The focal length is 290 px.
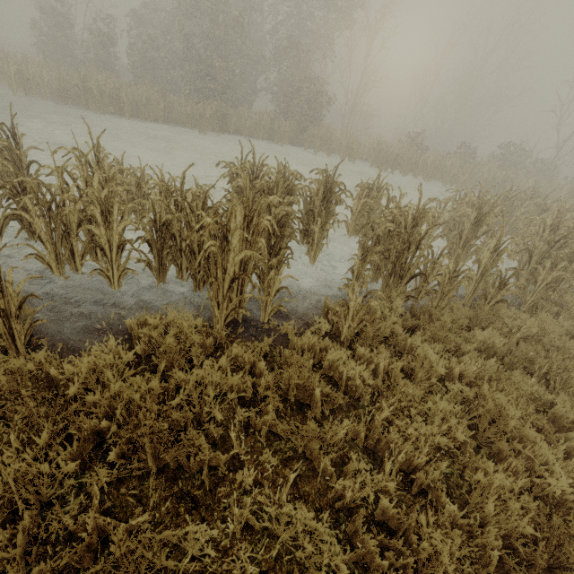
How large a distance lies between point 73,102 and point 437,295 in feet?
77.8

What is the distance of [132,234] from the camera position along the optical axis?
20.0 ft

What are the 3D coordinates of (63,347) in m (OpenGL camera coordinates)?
(-2.61, -0.71, -3.35)

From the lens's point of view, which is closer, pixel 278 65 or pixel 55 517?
pixel 55 517

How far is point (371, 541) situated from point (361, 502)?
0.33 m

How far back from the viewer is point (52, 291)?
13.6 ft

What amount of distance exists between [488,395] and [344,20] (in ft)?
88.0

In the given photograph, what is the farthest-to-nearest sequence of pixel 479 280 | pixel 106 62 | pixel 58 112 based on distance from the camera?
1. pixel 106 62
2. pixel 58 112
3. pixel 479 280

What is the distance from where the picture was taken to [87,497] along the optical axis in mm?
2254

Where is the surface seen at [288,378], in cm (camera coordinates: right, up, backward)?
(2, -102, -322)

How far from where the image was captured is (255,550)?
6.63 ft

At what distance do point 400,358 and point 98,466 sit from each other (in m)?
3.79

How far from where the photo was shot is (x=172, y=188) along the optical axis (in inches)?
237

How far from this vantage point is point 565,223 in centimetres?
682

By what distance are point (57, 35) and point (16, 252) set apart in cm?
2620

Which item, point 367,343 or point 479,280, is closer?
point 367,343

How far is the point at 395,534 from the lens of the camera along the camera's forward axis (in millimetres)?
2395

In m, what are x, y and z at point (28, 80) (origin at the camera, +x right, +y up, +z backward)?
(-14.81, 11.83, -16.42)

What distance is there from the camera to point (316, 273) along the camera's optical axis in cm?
611

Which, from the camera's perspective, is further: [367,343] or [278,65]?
[278,65]

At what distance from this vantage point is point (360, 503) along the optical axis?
259 centimetres

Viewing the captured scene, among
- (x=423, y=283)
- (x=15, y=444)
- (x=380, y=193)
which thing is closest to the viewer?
(x=15, y=444)
